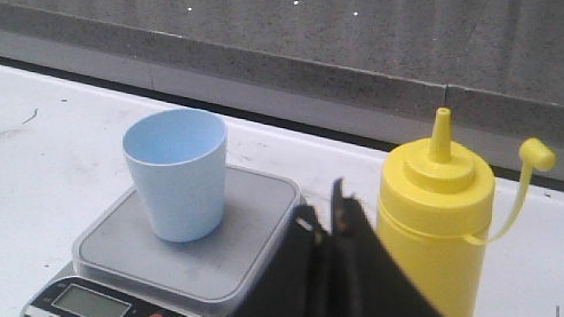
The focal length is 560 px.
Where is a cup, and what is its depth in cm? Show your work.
Pixel: (175, 148)
Edge pixels: (174, 110), (174, 242)
Span in the image = 242 - 110 = 132 px
Actual span ~ 9.9 cm
Depth = focal length * actual span / span in the image = 560 * 9.9 / 132 = 42.0 cm
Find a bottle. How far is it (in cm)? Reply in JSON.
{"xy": [437, 185], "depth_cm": 29.0}
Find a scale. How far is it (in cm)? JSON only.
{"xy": [140, 299], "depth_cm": 40.1}
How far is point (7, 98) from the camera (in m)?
0.701
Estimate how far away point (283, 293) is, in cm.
8.0
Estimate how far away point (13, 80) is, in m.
0.743
